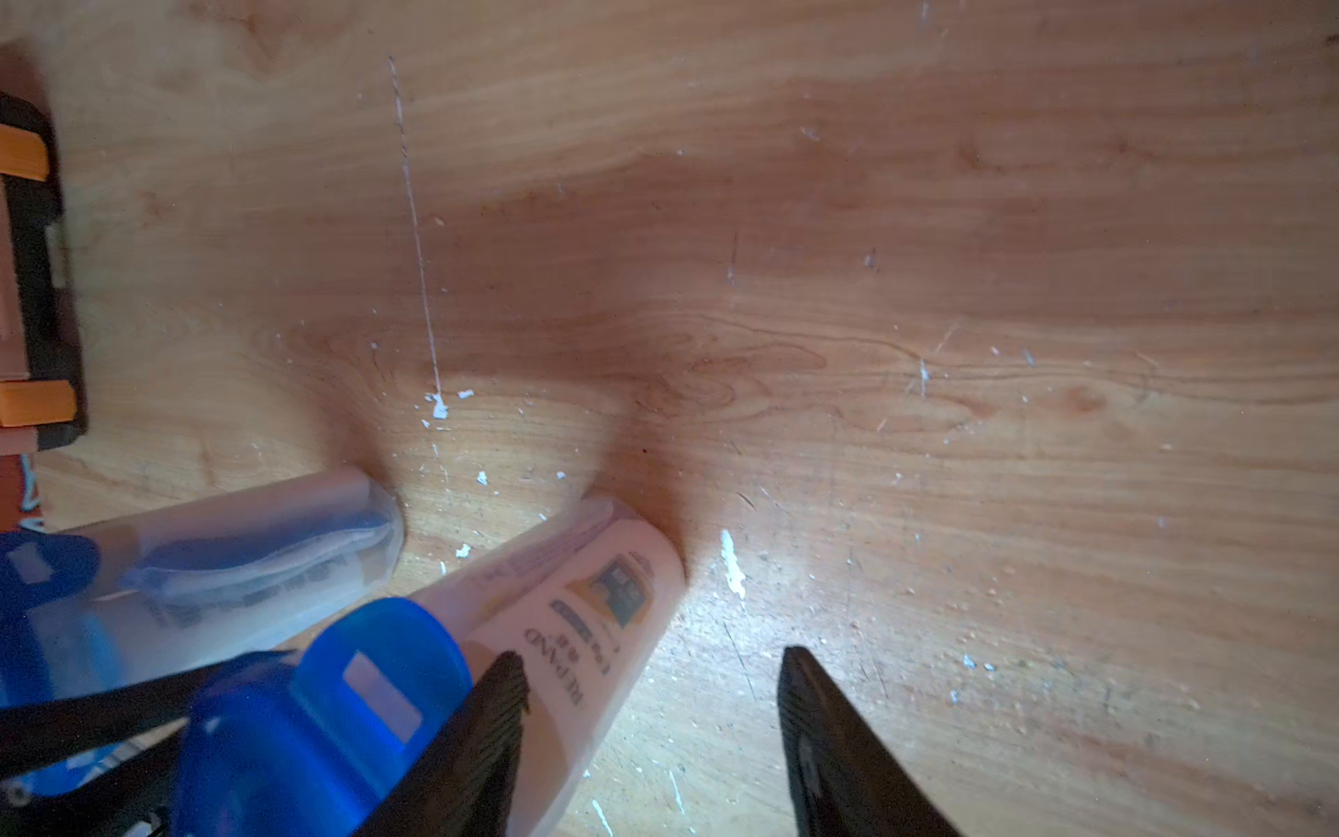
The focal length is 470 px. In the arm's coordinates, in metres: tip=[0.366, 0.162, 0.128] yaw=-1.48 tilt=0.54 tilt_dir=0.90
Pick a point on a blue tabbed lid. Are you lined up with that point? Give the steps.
Blue tabbed lid: at (304, 739)
Spot straight below the gripper: (763, 512)
Offset right in the image ≈ -0.072 m
Offset up in the image ≈ -0.017 m
Image right, in the arm's axes = (cos(yaw), sin(yaw)) = (cos(-1.48), sin(-1.48)) = (0.091, -0.996)
Image up, in the arm's axes = (-sin(yaw), cos(yaw)) = (0.996, 0.091)
Move = offset right × image right + offset up × image up = -0.072 × (0.091, -0.996) + (-0.017) × (0.996, 0.091) = (-0.023, 0.070) m
New position = tip + move = (0.366, 0.162) + (-0.023, 0.070) = (0.343, 0.232) m
Length of the move = √((-0.023)² + 0.070²) = 0.074 m
Lined up (within 0.02 m)? 0.074 ≥ 0.02, so no
